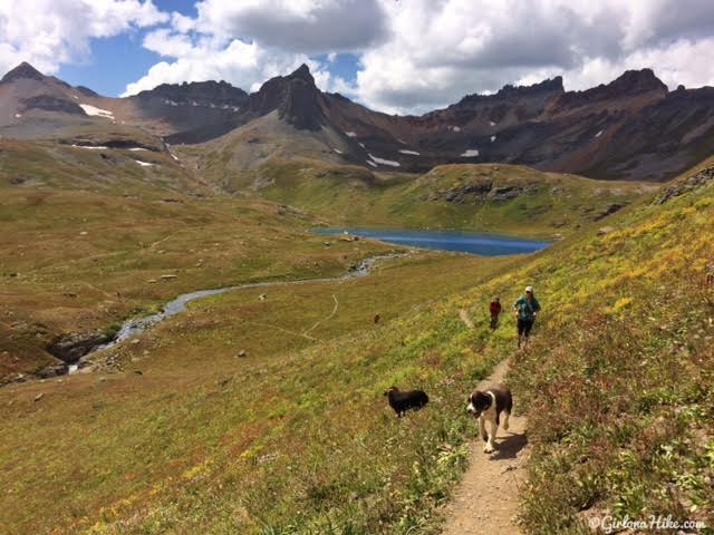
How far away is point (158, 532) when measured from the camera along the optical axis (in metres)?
16.0

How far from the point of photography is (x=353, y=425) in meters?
18.9

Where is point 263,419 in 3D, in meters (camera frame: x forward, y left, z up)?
(26.75, 5.06, -8.28)

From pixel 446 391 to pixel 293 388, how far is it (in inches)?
585

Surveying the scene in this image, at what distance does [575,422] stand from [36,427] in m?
46.9

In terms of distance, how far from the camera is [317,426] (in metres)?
21.0

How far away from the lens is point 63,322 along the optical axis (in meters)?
71.1

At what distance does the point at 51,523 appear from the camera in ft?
78.5

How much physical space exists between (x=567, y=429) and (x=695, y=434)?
9.17ft

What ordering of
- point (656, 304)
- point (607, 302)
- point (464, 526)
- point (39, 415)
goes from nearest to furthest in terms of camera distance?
point (464, 526), point (656, 304), point (607, 302), point (39, 415)

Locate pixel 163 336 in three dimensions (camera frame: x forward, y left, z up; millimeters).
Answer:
(71625, 28164, -9983)

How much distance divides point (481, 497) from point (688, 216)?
89.9ft

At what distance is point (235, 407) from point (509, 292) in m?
19.9

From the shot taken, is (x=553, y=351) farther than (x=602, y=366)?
Yes

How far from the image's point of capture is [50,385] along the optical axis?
54000mm

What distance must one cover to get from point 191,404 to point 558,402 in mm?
30939

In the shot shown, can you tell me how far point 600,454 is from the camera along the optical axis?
29.5 feet

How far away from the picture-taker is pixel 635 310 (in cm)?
1647

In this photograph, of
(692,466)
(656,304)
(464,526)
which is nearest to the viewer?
(692,466)

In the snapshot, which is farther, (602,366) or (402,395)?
(402,395)

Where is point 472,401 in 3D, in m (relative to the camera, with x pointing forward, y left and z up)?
(12.51, -2.93, -3.42)

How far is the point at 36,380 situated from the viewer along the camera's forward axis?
58.2 meters

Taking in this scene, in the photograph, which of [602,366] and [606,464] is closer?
[606,464]
